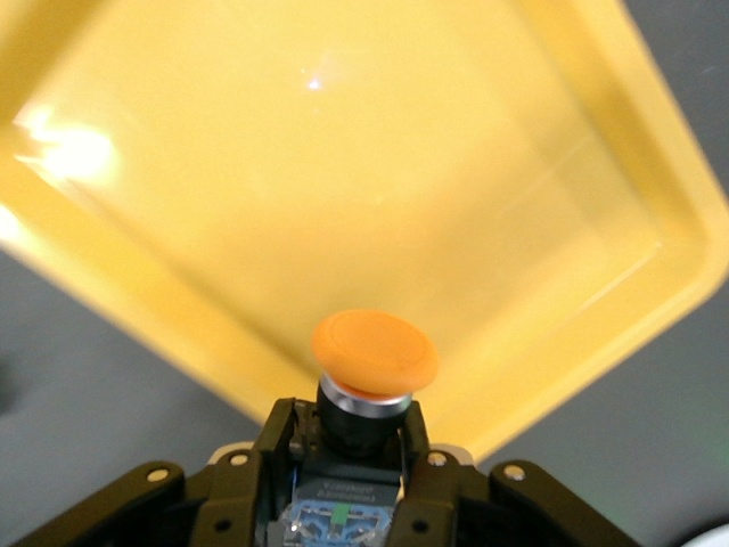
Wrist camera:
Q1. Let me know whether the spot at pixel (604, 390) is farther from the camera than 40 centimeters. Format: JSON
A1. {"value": false}

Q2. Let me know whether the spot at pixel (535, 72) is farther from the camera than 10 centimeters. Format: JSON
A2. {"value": true}

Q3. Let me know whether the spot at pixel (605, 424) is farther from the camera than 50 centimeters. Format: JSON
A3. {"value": false}

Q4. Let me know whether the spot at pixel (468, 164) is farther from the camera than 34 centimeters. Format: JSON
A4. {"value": false}

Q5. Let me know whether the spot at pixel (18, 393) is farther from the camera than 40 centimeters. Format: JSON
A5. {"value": false}

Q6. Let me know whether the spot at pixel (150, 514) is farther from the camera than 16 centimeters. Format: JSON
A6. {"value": false}

